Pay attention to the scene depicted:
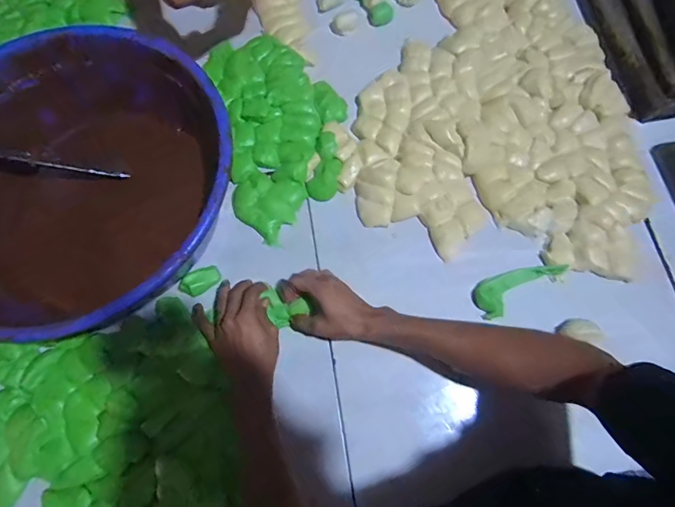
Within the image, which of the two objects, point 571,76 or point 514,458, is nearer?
point 514,458

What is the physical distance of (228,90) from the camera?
0.675 m

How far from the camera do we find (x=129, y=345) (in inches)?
21.47

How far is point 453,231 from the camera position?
593 millimetres

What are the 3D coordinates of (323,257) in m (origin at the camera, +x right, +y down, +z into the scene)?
(-0.021, 0.006, 0.599)

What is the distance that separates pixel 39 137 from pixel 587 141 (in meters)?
0.840

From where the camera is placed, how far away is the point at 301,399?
539 millimetres

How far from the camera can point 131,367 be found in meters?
0.535

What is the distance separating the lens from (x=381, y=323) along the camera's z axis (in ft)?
1.624

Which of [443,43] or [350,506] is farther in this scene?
[443,43]

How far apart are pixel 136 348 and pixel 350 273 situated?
0.313 m

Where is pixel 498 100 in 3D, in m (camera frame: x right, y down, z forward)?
(0.258, -0.245, 0.642)

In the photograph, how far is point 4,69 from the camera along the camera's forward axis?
56.0 centimetres

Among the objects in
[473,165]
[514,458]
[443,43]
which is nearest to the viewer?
[514,458]

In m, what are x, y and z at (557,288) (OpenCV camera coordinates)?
(0.326, 0.051, 0.594)

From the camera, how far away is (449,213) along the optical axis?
0.595m

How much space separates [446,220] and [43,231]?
0.609 metres

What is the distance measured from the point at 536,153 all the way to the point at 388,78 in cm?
26.5

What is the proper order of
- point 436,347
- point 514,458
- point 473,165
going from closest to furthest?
point 436,347 → point 514,458 → point 473,165

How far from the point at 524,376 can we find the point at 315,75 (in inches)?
22.26

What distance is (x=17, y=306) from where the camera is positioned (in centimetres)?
55.3

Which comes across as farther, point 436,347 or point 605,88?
point 605,88

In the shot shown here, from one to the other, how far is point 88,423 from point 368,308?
1.287ft
